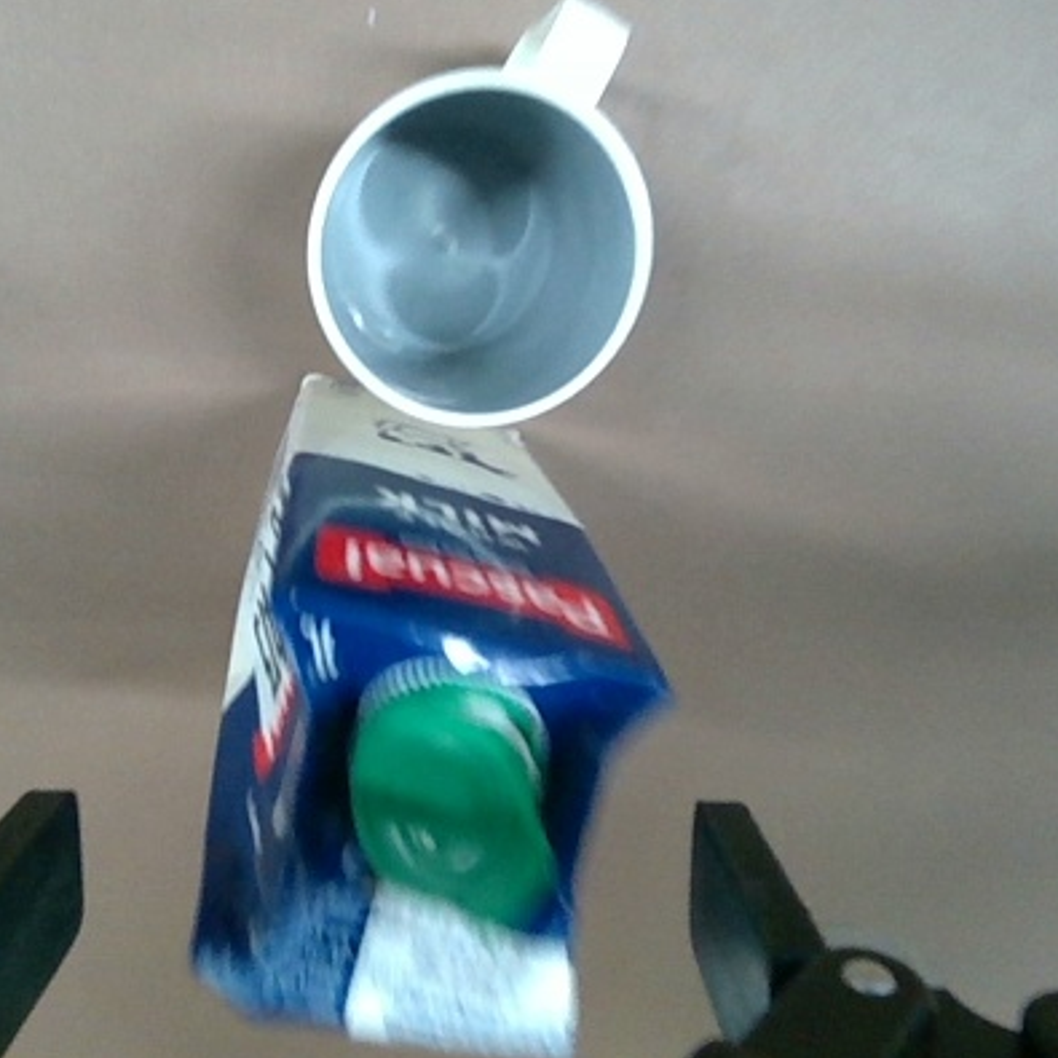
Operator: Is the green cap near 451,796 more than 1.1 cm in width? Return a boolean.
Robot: True
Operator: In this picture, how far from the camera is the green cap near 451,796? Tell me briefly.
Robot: Depth: 15.0 cm.
